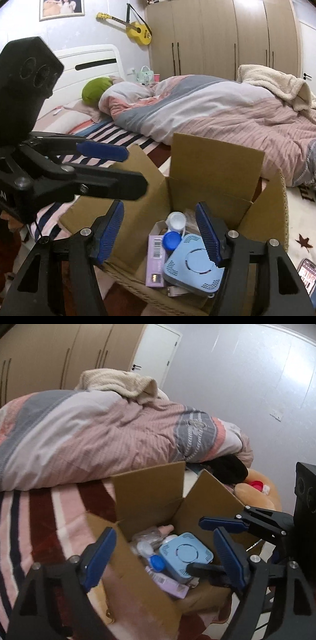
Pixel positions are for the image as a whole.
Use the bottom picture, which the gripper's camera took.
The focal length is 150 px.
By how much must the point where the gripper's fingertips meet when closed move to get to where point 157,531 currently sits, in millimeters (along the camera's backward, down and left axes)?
(-149, 54, 7)

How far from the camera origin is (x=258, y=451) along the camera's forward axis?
151.8 centimetres

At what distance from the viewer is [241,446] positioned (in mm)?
610

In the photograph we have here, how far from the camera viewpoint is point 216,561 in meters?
0.232

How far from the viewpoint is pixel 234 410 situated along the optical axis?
1.630m

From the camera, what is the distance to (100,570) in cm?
7.9

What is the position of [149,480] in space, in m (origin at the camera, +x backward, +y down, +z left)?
(-0.213, -0.002, 0.013)

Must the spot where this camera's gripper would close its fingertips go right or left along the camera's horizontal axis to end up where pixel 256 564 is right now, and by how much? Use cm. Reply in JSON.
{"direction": "right", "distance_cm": 5.1}

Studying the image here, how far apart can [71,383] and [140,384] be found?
1321 mm

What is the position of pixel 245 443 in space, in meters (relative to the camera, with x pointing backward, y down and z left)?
(-0.627, -0.196, -0.427)

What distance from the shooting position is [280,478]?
52.75 inches

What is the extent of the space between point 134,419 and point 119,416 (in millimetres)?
86

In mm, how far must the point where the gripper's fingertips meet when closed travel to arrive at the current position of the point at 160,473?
107

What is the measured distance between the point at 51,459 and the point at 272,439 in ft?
6.459

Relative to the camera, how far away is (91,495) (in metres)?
0.353

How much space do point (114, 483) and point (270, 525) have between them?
0.649ft

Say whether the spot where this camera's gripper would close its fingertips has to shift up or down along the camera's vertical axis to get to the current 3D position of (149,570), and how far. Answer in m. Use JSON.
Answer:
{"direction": "down", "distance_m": 0.105}

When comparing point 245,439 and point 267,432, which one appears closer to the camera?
point 245,439

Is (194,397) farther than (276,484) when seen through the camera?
Yes

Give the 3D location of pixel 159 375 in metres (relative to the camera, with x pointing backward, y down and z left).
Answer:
(-2.338, -2.068, -0.004)

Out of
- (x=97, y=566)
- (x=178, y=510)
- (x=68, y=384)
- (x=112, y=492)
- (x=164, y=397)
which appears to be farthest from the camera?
(x=68, y=384)

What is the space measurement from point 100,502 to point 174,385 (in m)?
2.702

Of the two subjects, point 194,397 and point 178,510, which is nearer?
point 178,510

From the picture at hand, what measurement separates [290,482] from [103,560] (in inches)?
77.34

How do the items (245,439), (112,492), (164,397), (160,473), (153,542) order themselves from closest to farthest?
(160,473) → (153,542) → (112,492) → (245,439) → (164,397)

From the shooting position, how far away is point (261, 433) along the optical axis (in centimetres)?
143.1

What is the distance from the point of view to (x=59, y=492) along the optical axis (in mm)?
333
